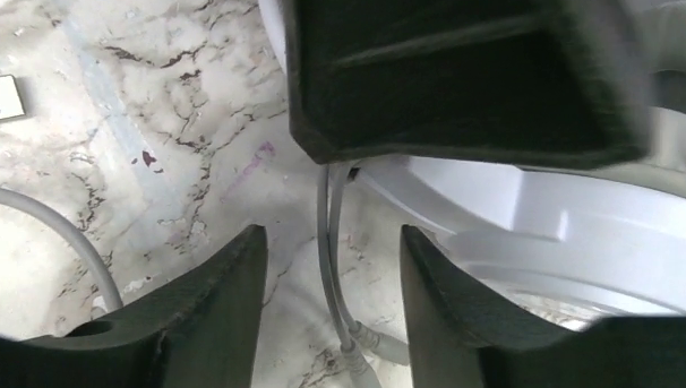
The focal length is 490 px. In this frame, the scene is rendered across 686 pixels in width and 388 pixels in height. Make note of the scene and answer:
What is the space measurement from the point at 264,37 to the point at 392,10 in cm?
10.5

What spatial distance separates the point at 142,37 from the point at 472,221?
0.12 m

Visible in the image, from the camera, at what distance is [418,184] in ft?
0.45

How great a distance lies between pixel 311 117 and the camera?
110 millimetres

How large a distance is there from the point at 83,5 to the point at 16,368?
0.460ft

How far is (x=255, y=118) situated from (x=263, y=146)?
0.41 inches

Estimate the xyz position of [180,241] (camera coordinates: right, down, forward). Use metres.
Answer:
(-0.054, 0.016, 0.165)

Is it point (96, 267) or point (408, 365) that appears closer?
point (96, 267)

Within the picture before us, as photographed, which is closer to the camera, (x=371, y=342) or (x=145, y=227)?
(x=145, y=227)

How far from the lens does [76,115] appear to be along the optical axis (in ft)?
0.50

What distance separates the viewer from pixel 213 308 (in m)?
0.10

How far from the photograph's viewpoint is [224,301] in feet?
0.34

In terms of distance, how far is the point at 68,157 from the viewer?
0.496 ft

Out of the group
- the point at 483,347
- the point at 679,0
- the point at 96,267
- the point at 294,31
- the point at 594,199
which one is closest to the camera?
the point at 483,347

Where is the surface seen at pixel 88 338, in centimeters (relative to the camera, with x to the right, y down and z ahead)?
(-3.4, 1.9, 6.7)

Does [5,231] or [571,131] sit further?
[5,231]

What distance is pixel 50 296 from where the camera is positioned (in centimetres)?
15.0

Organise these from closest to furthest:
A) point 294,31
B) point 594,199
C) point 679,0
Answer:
point 294,31 → point 594,199 → point 679,0

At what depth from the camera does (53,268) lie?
0.15 metres

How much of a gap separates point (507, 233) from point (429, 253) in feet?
0.11

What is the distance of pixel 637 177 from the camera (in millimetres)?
122

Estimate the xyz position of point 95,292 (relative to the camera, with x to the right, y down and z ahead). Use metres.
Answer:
(-0.077, 0.031, 0.155)

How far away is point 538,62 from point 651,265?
0.08m
